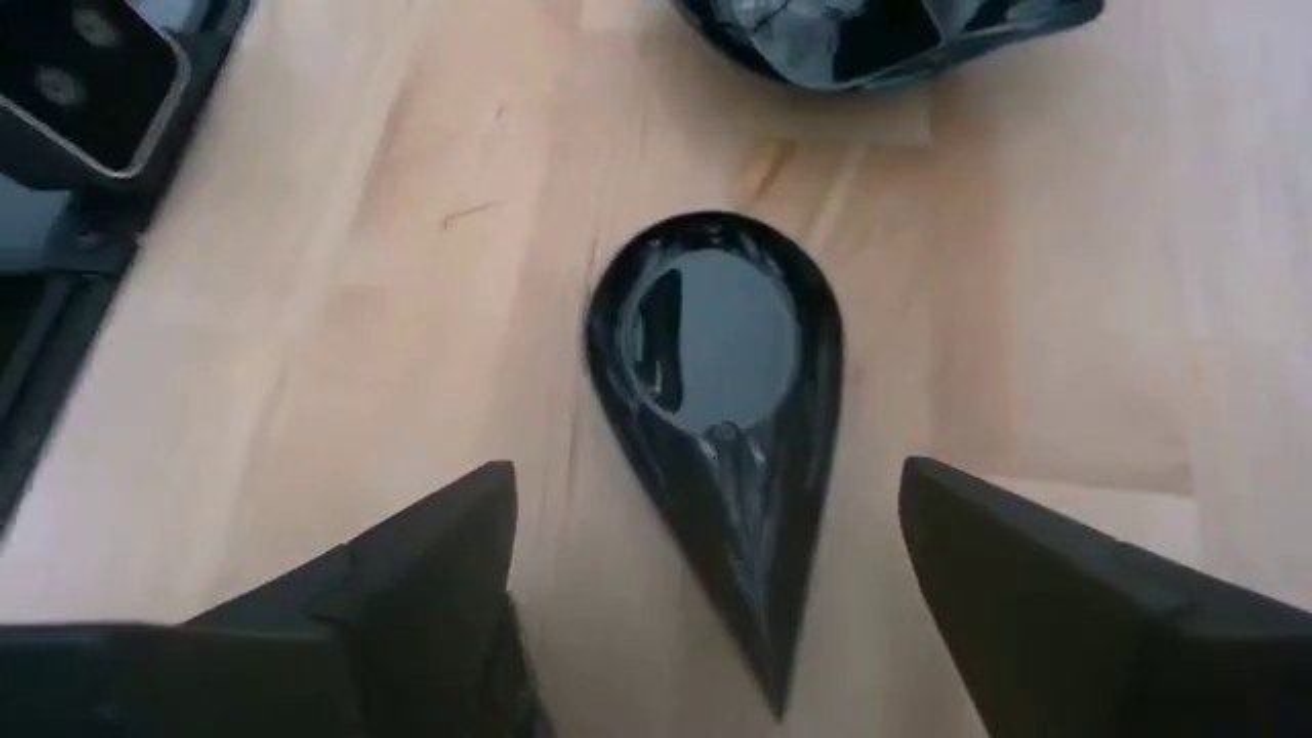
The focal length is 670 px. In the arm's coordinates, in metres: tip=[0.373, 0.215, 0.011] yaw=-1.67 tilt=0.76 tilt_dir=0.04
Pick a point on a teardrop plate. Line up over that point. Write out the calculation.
Teardrop plate: pixel (716, 390)
Where the gripper would land: (714, 485)
Gap right in the image ≈ 0.001 m
Gap up in the image ≈ 0.019 m
Image right, in the arm's axes = (cos(yaw), sin(yaw)) = (cos(-1.67), sin(-1.67)) = (-0.099, -0.995)
Image up, in the arm's axes = (-sin(yaw), cos(yaw)) = (0.995, -0.099)
Move = gap right × image right + gap up × image up = 0.001 × (-0.099, -0.995) + 0.019 × (0.995, -0.099) = (0.019, -0.003) m
Target = tip + move = (0.373, 0.215) + (0.019, -0.003) = (0.392, 0.212) m
Distance to move = √(0.019² + (-0.003)²) = 0.019 m
Lined up to begin with (within 0.02 m)? 0.019 < 0.02, so yes
